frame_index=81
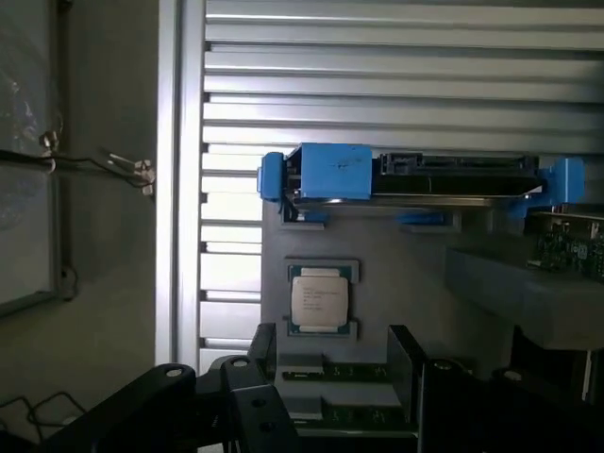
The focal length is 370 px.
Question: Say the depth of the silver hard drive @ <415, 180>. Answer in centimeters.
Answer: 14.0

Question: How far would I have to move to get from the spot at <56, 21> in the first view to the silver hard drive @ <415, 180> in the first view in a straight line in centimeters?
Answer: 130.1

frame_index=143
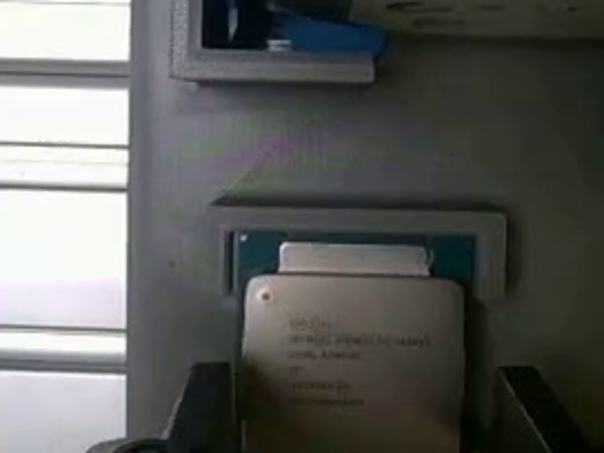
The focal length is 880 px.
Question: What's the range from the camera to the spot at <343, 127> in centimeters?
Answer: 17.5

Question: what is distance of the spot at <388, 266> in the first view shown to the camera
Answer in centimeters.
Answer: 29.0

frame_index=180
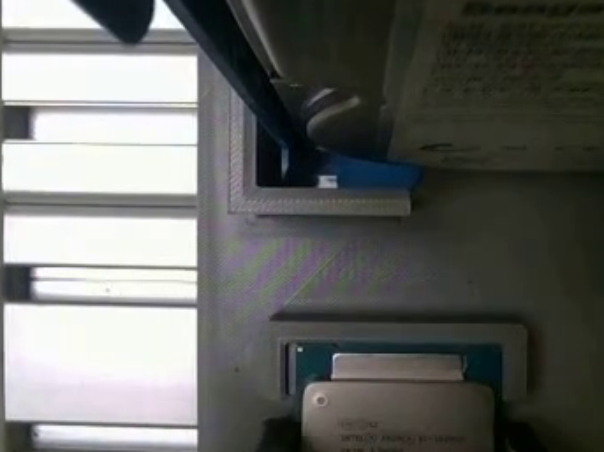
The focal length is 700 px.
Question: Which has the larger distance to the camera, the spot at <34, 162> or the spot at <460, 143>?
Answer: spot at <34, 162>

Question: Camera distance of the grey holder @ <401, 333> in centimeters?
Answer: 15.1

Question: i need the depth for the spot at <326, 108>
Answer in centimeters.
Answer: 9.0

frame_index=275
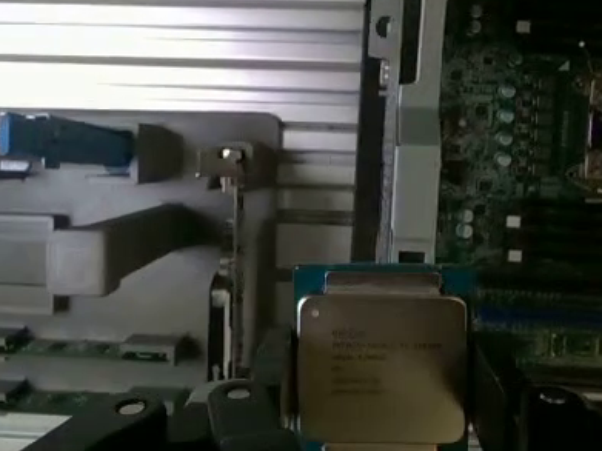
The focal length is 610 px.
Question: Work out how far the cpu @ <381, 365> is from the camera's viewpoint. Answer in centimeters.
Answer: 14.3

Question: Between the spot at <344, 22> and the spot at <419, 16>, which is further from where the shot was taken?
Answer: spot at <344, 22>

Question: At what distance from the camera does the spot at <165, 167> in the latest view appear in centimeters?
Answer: 39.4

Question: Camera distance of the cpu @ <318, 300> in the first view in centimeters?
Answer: 27.9

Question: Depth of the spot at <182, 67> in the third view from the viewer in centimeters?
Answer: 17.2

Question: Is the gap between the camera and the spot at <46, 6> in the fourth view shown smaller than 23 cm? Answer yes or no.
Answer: no

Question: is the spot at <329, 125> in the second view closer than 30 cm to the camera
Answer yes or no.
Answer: yes

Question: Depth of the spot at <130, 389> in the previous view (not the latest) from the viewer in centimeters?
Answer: 17.4

